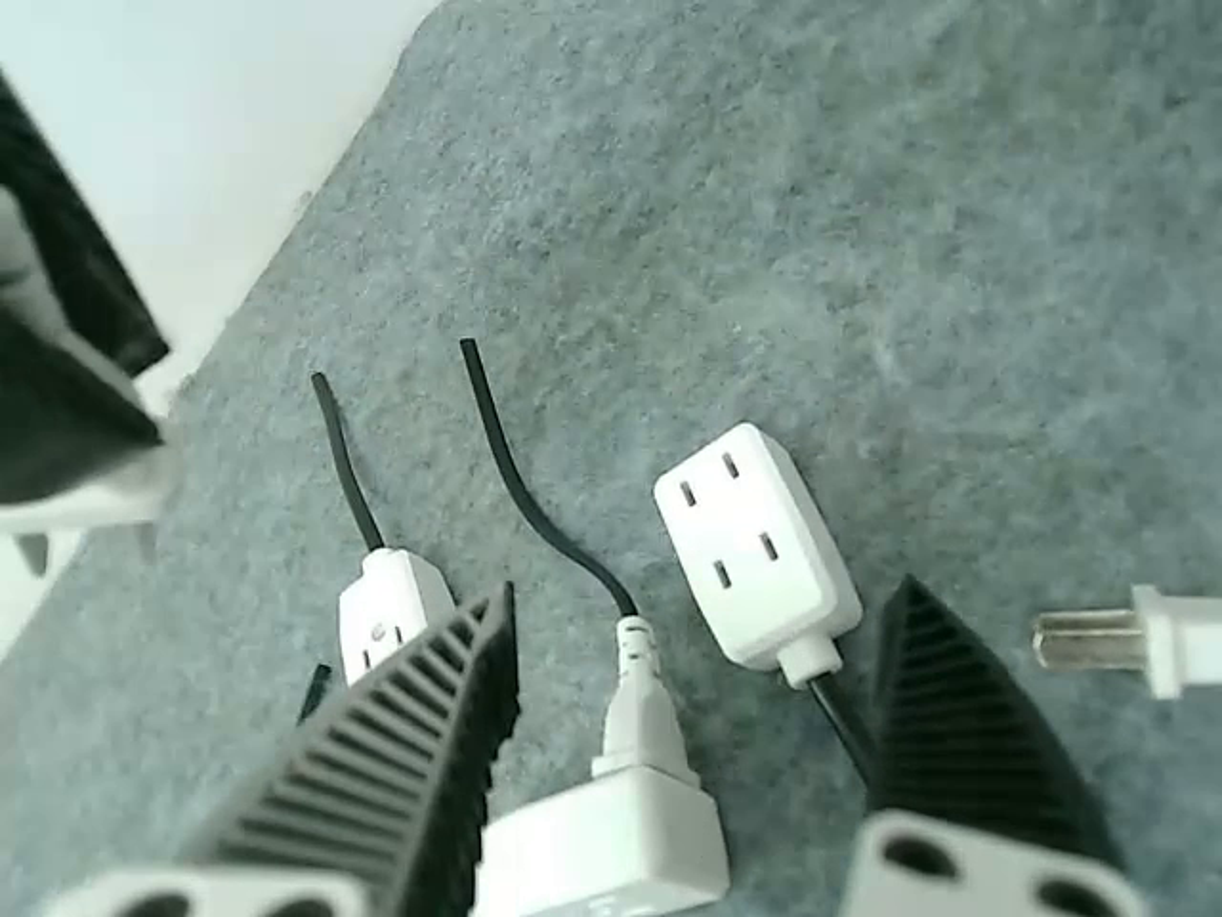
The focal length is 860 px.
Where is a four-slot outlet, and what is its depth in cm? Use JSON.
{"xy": [753, 543], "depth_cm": 18.2}
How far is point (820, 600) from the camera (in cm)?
17.1
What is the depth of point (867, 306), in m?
0.216
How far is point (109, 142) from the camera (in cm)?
39.3
